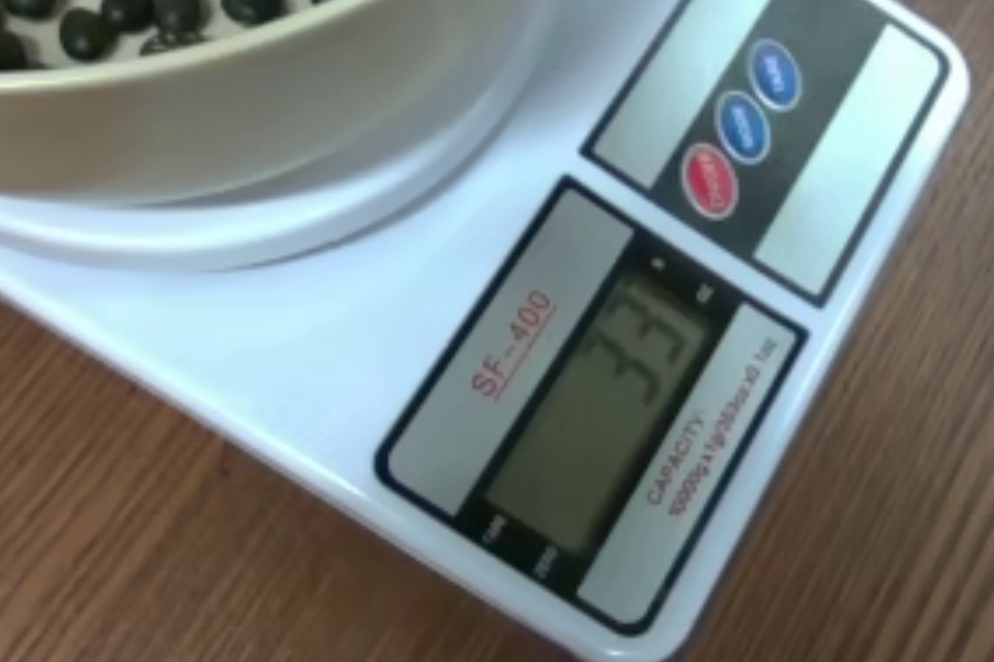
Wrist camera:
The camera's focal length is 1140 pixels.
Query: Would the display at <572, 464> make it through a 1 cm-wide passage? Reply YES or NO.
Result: NO
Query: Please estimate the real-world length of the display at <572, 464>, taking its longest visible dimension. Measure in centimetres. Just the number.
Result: 5.1
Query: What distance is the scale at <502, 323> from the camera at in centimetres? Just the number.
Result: 20.7
